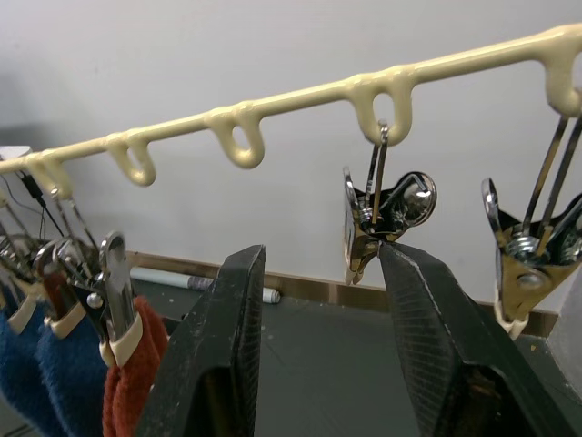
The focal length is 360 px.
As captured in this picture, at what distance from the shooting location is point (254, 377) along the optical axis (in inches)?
2.86

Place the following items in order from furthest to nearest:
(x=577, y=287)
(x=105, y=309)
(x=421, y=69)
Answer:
(x=577, y=287) → (x=105, y=309) → (x=421, y=69)

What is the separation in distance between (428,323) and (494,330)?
0.012 metres

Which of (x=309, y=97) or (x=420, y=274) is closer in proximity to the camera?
(x=420, y=274)

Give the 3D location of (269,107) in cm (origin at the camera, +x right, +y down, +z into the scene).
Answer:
(-0.6, -3.2, 10.7)

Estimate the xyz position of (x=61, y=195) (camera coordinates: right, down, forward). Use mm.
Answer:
(-94, -8, 143)

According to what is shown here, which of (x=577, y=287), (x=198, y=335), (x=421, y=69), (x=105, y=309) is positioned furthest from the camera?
(x=577, y=287)

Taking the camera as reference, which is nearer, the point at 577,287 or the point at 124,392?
the point at 124,392

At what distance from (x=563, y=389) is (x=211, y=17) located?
121.1cm

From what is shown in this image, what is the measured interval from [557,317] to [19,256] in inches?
44.69

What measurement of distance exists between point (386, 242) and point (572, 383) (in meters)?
1.065

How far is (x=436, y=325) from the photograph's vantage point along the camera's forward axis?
2.64 inches

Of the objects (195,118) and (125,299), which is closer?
(195,118)

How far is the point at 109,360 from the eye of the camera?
15.4cm

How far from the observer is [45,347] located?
16.6cm

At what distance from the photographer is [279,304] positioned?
115.1 centimetres

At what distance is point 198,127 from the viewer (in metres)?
0.116

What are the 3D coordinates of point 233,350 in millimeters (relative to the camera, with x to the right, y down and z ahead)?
(-10, 24, 62)

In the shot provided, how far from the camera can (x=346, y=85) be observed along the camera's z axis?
101mm

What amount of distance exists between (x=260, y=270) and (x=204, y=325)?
0.088ft

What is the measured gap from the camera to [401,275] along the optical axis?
8.8 cm

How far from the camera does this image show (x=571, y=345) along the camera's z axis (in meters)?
0.851

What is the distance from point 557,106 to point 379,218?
0.058 metres
